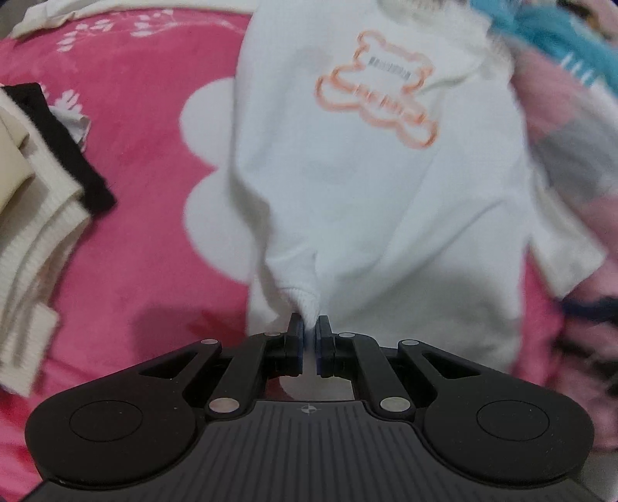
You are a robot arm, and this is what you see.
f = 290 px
[INFO] estimated 3D distance, point column 123, row 115 to point column 359, row 199: 0.20 m
[INFO] estimated 3D distance, point column 142, row 146 to point column 491, row 385: 0.24 m
[INFO] estimated 3D distance, point column 196, row 485 to point column 157, row 464: 0.01 m
[INFO] point column 491, row 385 camera range: 0.06 m
[INFO] point column 359, row 199 vs point column 196, row 485 nearer camera: point column 196, row 485
[INFO] point column 123, row 115 camera depth: 0.17 m
[INFO] more distant of point column 142, row 146 / point column 157, row 464: point column 142, row 146
